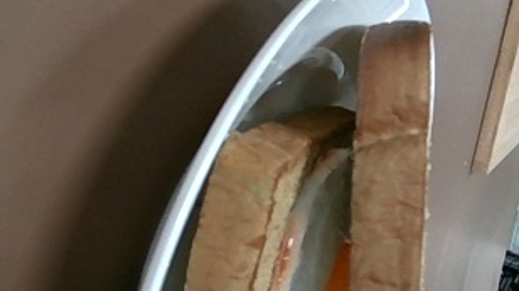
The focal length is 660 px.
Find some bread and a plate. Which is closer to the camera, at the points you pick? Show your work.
Bread: pixel (390, 179), depth ≈ 16.6 cm
Plate: pixel (319, 83), depth ≈ 22.0 cm
Compare the depths: 16.6 < 22.0
Closer to the camera: bread
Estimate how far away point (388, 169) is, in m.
0.166
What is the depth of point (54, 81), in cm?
13.8
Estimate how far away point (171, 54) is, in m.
0.170
